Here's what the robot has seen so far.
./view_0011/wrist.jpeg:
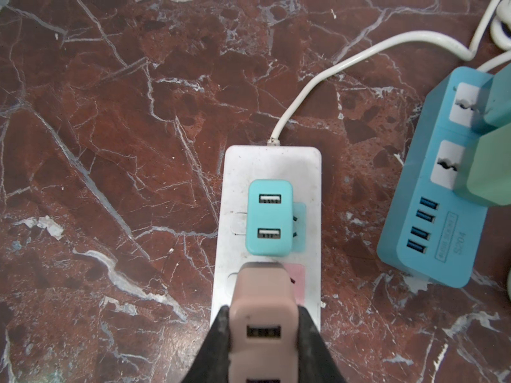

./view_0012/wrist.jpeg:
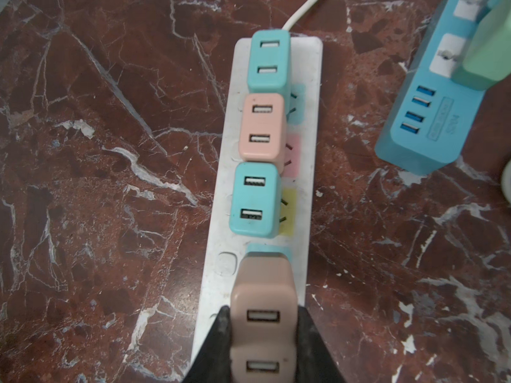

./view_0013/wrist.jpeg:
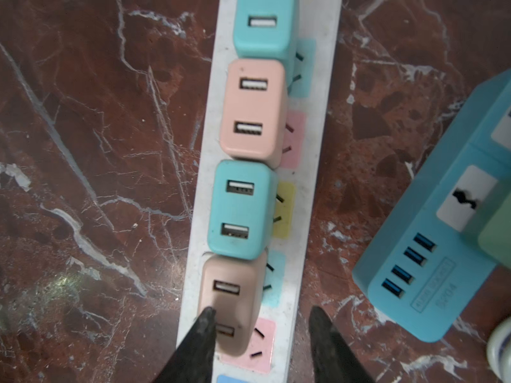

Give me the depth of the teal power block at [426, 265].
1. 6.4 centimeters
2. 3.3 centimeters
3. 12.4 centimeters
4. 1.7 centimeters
3
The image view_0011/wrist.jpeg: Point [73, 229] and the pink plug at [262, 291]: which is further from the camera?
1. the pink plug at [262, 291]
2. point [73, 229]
2
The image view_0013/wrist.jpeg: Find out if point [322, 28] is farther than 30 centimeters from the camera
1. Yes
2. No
2
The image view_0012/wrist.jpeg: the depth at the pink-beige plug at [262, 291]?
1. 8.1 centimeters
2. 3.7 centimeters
1
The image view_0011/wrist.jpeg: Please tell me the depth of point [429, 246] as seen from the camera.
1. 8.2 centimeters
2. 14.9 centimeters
2
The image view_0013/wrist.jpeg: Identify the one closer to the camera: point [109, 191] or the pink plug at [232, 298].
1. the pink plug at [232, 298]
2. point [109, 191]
1
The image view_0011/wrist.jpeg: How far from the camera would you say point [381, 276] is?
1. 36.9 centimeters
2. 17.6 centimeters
2
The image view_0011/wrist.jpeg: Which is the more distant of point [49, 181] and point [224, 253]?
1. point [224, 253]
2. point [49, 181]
2
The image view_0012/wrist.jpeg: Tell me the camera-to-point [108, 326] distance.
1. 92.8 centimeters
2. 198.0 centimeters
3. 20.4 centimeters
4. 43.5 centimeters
3
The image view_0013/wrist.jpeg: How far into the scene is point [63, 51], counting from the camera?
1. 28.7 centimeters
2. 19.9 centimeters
2
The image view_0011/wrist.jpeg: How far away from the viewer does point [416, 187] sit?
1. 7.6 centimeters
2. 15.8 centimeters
2
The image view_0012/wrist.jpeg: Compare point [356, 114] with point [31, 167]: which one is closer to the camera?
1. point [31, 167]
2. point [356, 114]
2
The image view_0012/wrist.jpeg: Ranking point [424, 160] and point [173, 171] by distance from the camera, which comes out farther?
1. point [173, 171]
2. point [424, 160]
1
